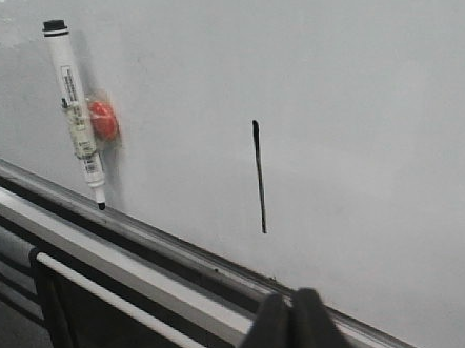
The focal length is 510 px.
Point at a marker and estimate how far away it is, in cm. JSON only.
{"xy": [74, 105], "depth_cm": 34.9}
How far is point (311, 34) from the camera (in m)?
0.24
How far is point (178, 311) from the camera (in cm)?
41.3
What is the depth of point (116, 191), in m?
0.40
